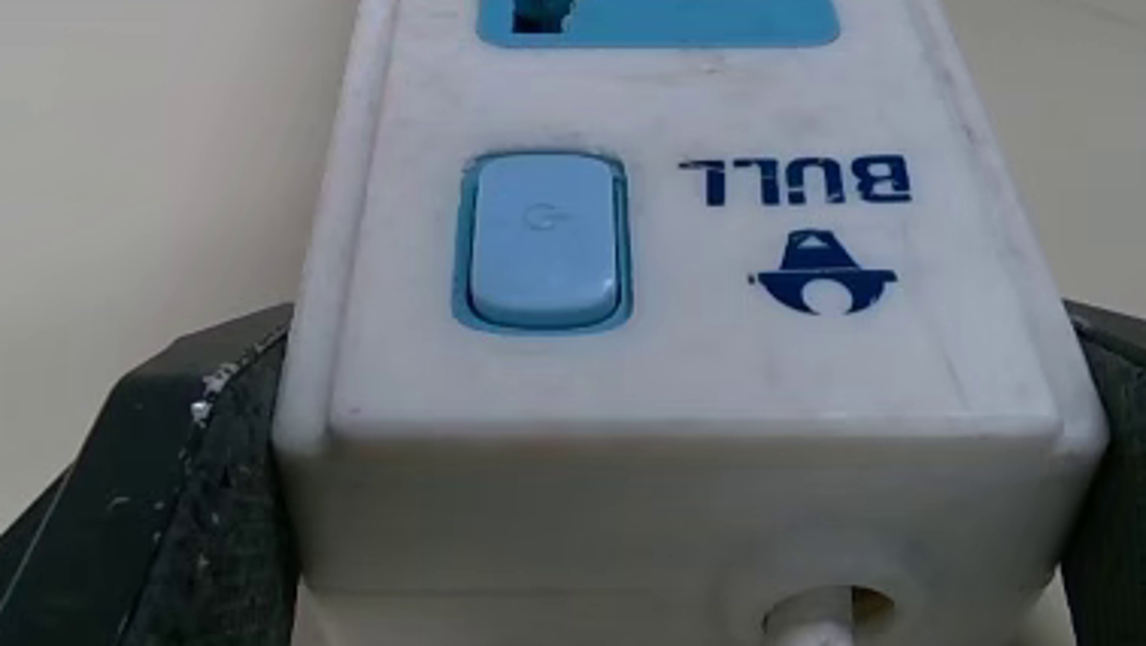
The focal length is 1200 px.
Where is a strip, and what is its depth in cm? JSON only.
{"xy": [644, 62], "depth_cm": 10.4}
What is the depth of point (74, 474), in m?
0.07
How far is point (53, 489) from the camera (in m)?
0.07
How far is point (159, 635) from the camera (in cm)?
6.2
